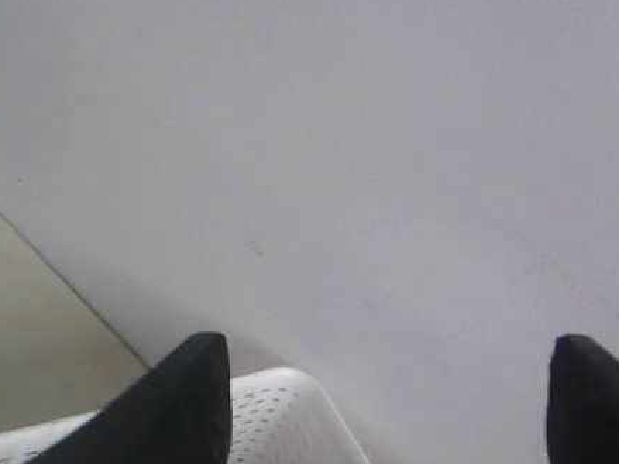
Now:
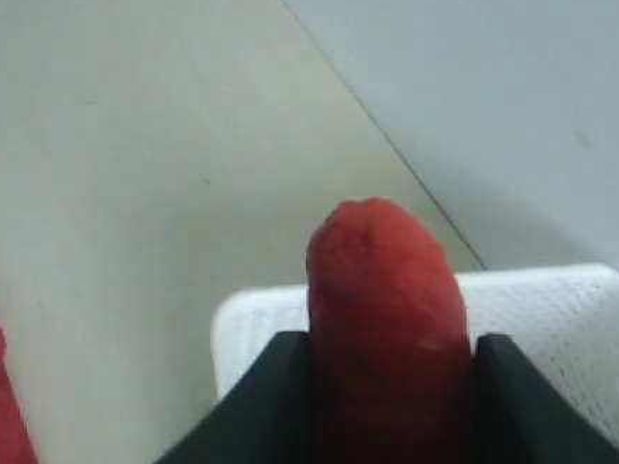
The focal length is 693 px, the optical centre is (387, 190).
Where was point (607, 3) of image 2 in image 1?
[252, 115]
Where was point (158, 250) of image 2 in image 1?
out of view
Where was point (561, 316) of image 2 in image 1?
[251, 426]
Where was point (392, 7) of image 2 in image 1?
[48, 129]
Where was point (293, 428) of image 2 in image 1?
on the gripper
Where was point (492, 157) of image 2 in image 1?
[169, 273]
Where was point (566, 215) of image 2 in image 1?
[246, 320]
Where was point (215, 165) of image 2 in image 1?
out of view
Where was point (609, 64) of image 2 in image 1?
[263, 170]
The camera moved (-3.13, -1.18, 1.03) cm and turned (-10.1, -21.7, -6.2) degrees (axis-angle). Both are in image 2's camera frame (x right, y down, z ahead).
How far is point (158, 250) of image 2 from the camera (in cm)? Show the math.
Match in image 1: out of view, so can't triangulate
Estimated depth ≈ 39.1 cm
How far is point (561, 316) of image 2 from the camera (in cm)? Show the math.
Match in image 1: (251, 426)
Lens distortion: small
Without the rotation = (251, 426) rotated by (10.1, 21.7, 6.2) degrees = (500, 293)
Parallax in x = 500 - 561 = -61 px
Pixels from centre = 500 - 387 = 113 px
Depth = (focal length × move right - pixels from centre × move ahead) / parallax = (693 × (-3.13) - 113 × 1.03) / (-61) = (-2169.09 - 116.39) / (-61) = -2285.48 / (-61) = 37.5 cm
